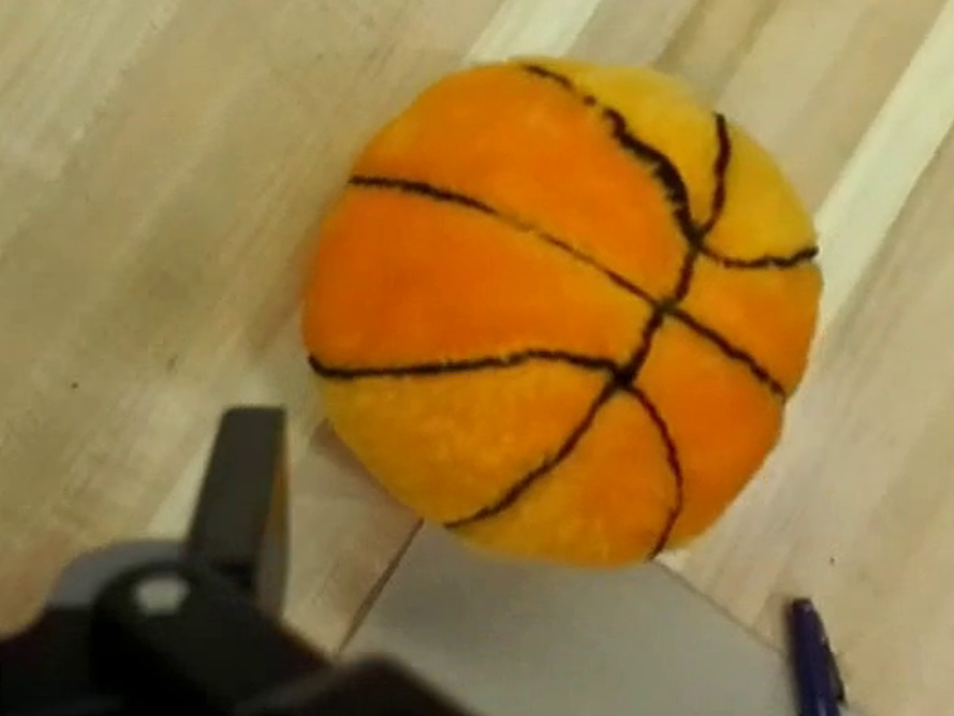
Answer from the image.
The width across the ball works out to 0.130 m.
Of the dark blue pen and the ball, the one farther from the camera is the dark blue pen.
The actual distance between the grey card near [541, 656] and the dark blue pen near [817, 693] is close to 0.096 m.
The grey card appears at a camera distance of 0.421 m.
